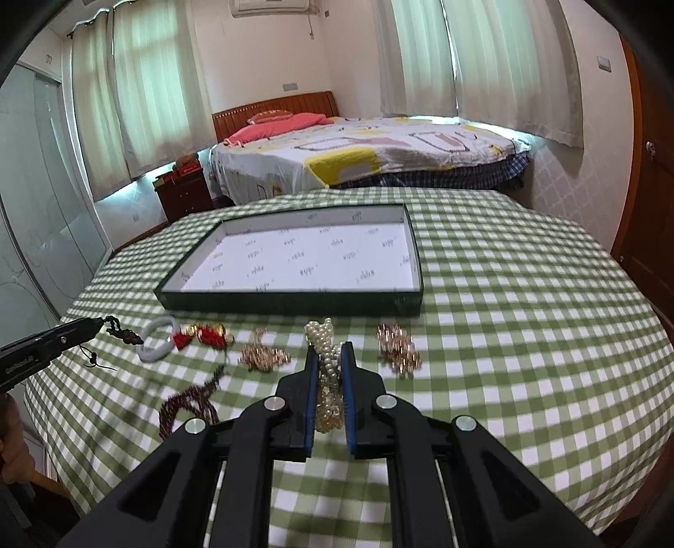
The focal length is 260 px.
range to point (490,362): 7.2 inches
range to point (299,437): 2.7 inches
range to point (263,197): 37.7 inches
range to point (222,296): 10.5 inches
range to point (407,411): 2.8 inches
